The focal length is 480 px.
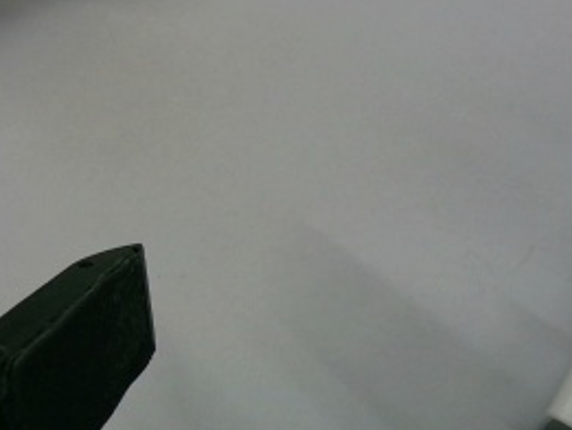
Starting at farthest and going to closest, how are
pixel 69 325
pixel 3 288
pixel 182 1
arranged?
pixel 182 1 > pixel 3 288 > pixel 69 325

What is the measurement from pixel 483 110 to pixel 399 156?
33 mm

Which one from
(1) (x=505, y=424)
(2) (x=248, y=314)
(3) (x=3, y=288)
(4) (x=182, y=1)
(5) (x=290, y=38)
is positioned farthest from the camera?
(4) (x=182, y=1)

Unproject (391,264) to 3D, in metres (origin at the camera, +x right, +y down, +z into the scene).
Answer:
(0.031, 0.014, 0.137)

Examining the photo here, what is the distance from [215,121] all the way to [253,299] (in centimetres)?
8.2

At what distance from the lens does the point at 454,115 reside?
0.524 feet

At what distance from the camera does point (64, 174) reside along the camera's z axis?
0.205 meters

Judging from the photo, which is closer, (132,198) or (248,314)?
(248,314)

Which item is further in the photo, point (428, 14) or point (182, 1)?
point (182, 1)

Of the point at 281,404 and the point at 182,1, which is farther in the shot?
the point at 182,1

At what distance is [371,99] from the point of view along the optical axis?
0.175 m

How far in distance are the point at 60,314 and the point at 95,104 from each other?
179 millimetres

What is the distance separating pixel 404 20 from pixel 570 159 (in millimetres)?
93

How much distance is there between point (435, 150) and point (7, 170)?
0.591 ft

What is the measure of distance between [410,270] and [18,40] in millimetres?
260

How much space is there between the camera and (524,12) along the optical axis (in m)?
0.176

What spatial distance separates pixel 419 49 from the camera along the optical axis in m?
0.182

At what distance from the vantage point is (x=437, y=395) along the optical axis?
0.114 meters

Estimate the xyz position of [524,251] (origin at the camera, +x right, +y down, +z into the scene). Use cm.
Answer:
(6.7, 1.0, 12.6)

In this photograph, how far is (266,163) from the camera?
0.174m

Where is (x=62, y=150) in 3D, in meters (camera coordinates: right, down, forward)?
(-0.094, -0.027, 0.214)

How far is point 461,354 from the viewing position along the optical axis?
0.117m

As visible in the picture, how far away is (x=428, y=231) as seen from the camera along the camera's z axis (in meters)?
0.139
